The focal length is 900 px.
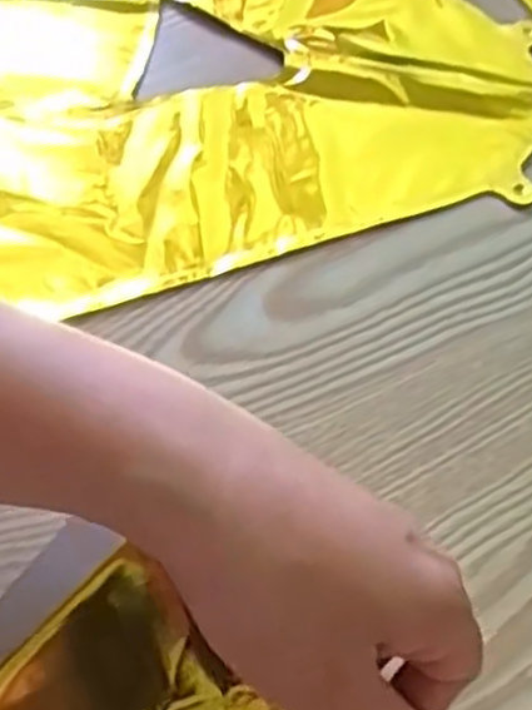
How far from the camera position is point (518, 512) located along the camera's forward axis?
0.353 meters

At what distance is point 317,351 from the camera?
14.70 inches

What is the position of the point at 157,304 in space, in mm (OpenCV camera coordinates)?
(-46, -21, 373)

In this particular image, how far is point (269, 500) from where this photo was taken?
0.225 metres

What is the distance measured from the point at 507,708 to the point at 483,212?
0.693ft

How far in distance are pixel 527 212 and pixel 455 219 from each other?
1.39 inches

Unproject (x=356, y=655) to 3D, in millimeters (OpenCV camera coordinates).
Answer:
(22, 78, 244)

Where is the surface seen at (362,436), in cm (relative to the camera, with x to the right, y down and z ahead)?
(3.5, 3.1, 35.7)

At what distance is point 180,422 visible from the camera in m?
0.232

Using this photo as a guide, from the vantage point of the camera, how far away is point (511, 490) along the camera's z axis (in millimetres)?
357

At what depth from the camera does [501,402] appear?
14.81 inches

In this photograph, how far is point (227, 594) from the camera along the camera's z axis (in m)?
0.226

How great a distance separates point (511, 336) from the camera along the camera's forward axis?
1.292 feet

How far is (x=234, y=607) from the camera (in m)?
0.227

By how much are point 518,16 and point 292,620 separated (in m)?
0.387

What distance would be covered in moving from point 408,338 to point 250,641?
18.3cm

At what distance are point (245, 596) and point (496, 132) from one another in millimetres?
302

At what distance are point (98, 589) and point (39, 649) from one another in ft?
0.083
